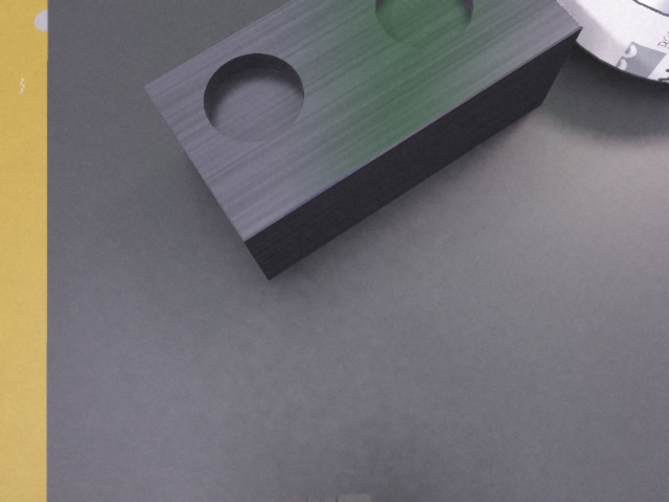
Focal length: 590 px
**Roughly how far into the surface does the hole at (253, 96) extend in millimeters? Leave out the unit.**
6

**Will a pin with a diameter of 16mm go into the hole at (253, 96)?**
yes

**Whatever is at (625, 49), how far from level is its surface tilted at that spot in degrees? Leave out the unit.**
90

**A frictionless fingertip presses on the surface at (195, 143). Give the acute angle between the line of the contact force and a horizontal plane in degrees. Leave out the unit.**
90

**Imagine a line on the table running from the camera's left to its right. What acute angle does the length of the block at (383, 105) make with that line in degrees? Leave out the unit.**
34

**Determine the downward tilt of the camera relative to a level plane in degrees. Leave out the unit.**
73

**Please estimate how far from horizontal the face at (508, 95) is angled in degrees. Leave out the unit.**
90

